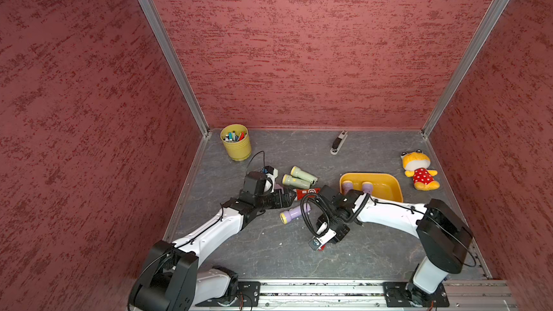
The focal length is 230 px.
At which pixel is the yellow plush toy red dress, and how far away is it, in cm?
(416, 163), 101.9 cm
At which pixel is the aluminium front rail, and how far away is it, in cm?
(216, 295), 61.8 cm
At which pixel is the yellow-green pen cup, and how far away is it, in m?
(235, 137), 1.064 m
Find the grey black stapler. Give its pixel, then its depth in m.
(337, 144), 1.119 m
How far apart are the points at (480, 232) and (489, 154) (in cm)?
30.5
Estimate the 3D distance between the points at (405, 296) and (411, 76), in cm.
85.7
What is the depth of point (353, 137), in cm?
121.1
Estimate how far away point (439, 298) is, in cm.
75.0
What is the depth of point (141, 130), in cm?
78.6
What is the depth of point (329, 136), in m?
1.208
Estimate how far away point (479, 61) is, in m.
0.905
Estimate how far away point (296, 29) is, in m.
0.858
